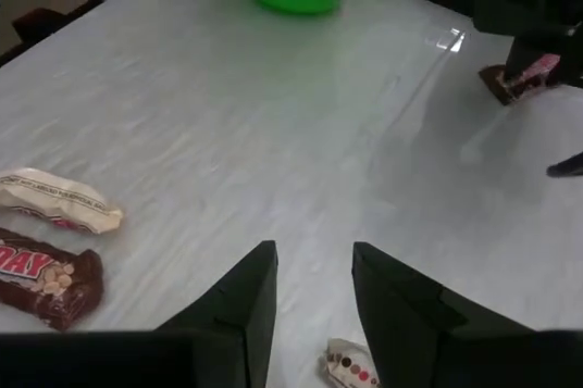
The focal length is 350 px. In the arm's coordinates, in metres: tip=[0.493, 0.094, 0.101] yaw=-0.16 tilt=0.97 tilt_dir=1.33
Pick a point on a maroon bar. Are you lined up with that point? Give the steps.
Maroon bar: at (12, 271)
Going straight down, the gripper lands at: (279, 335)
Gap right in the picture: about -0.128 m
Gap up in the picture: about 0.019 m
Picture right, in the arm's axes = (cos(yaw), sin(yaw)) = (cos(-0.16), sin(-0.16)) = (0.987, -0.159)
Picture up, in the arm's axes = (-sin(yaw), cos(yaw)) = (0.159, 0.987)
Move = gap right * picture right + gap up * picture up = -0.128 * (0.987, -0.159) + 0.019 * (0.159, 0.987) = (-0.123, 0.039) m
Goal = tip + move = (0.493, 0.094) + (-0.123, 0.039) = (0.370, 0.133) m
Length of the move = sqrt((-0.123)^2 + 0.039^2) = 0.129 m
Lined up (within 0.02 m)? 0.129 >= 0.02, so no
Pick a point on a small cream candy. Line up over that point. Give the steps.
Small cream candy: at (350, 368)
Going straight down, the gripper lands at: (279, 335)
Gap right in the picture: about 0.033 m
Gap up in the picture: about -0.018 m
Picture right, in the arm's axes = (cos(yaw), sin(yaw)) = (cos(-0.16), sin(-0.16)) = (0.987, -0.159)
Picture up, in the arm's axes = (-sin(yaw), cos(yaw)) = (0.159, 0.987)
Move = gap right * picture right + gap up * picture up = 0.033 * (0.987, -0.159) + (-0.018) * (0.159, 0.987) = (0.030, -0.023) m
Goal = tip + move = (0.493, 0.094) + (0.030, -0.023) = (0.523, 0.071) m
Length of the move = sqrt(0.030^2 + (-0.023)^2) = 0.038 m
Lined up already (within 0.02 m)? 0.038 >= 0.02, so no
